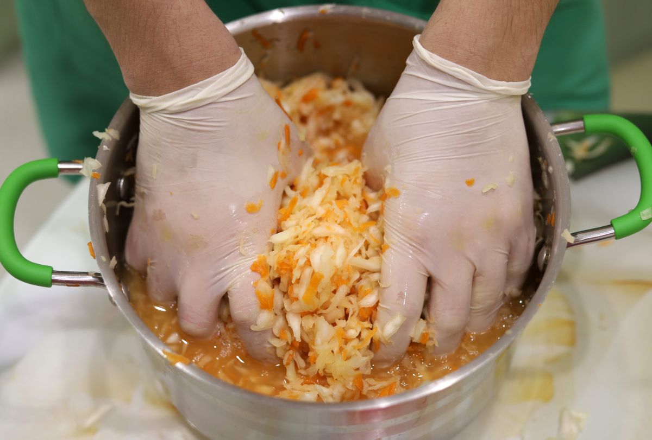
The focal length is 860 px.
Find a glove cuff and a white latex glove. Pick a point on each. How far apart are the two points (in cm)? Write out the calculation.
Glove cuff: pixel (198, 90), depth ≈ 51.9 cm
White latex glove: pixel (451, 208), depth ≈ 52.5 cm
Gap across the image ≈ 16.9 cm
Depth gap = 52.5 - 51.9 = 0.6 cm
Distance = sqrt(gap across the image^2 + depth gap^2) = sqrt(16.9^2 + 0.6^2) = 16.9 cm
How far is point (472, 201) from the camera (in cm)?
52.8
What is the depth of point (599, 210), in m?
0.686
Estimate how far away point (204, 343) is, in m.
0.567
